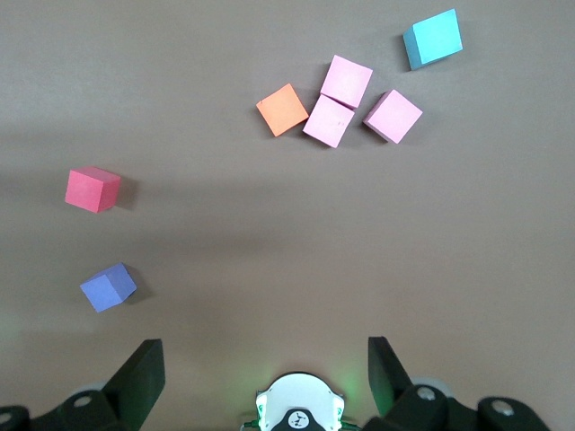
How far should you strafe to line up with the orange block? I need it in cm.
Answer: right by 0.4 cm
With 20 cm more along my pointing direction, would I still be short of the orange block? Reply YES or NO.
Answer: YES
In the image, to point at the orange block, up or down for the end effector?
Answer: up
